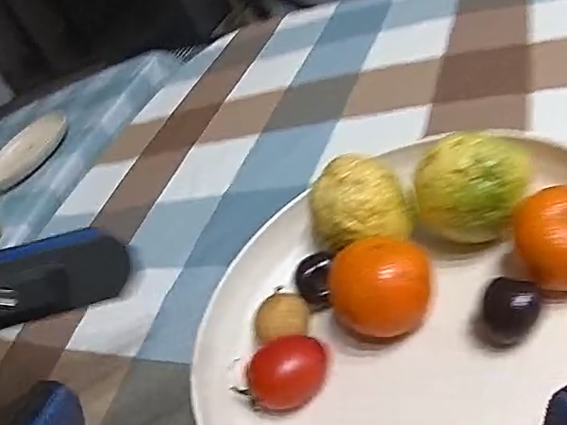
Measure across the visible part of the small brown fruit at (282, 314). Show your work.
Real size ≈ 2.5 cm
Endpoints: (253, 321), (309, 309)
Size in the image = √((309 − 253)² + (321 − 309)²) = 57 px
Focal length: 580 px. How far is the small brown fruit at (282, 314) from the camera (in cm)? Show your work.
Depth = focal length × real size ÷ size in the image = 580 × 2.5 ÷ 57 = 25.4 cm
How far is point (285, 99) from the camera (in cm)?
45.0
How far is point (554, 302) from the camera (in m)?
0.215
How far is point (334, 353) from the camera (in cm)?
24.6
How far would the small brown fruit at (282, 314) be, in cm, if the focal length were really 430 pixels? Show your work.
Depth = focal length × real size ÷ size in the image = 430 × 2.5 ÷ 57 = 18.9 cm
